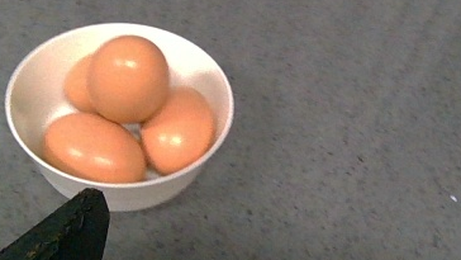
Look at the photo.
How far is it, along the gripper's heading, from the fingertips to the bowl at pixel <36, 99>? About 16.5 centimeters.
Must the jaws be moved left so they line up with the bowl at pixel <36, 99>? yes
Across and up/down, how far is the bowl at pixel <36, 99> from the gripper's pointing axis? 13.5 centimeters to the left / 7.4 centimeters down.
